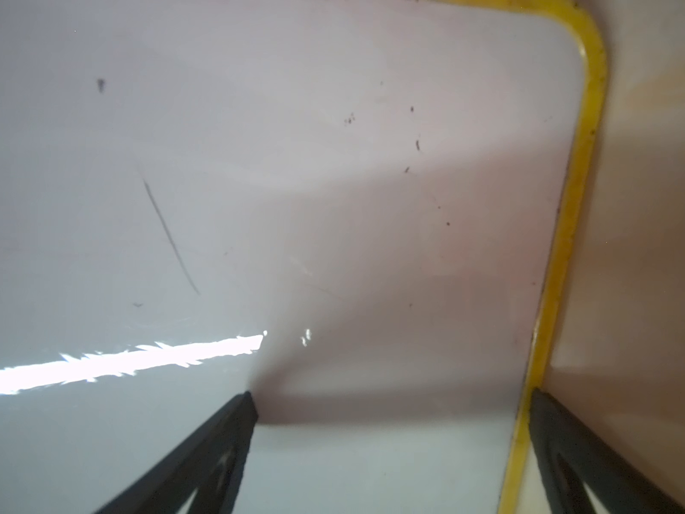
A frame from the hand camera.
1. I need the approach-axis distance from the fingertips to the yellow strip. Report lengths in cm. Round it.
That'd be 1cm.
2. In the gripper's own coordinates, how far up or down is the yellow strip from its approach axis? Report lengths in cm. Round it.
Looks like 2cm up.
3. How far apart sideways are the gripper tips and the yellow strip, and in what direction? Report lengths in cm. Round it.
About 5cm to the right.
